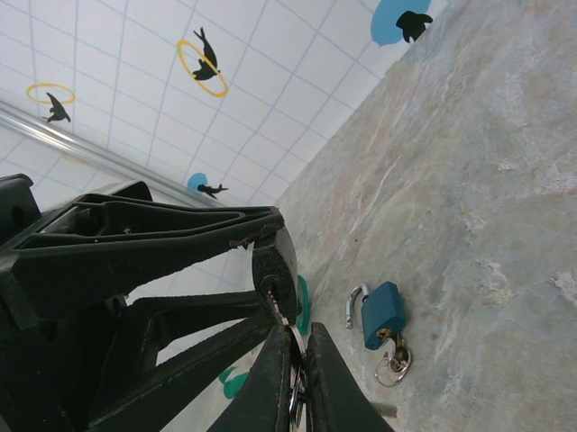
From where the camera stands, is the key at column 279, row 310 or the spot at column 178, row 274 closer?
The key at column 279, row 310
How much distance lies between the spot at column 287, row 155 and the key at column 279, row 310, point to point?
Approximately 23.6 inches
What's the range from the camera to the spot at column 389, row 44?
Approximately 19.6 inches
